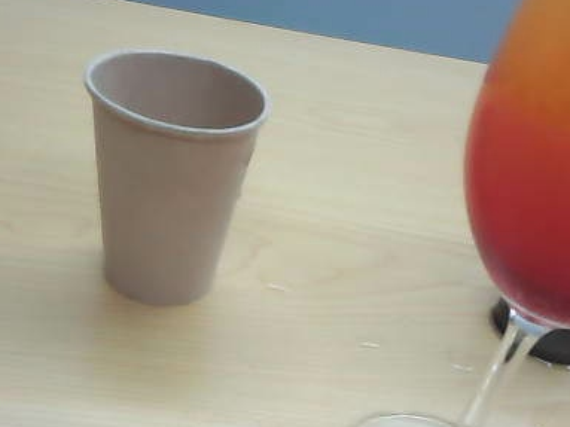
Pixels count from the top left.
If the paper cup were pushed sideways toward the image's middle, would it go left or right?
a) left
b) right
b

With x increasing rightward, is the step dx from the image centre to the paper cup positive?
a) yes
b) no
b

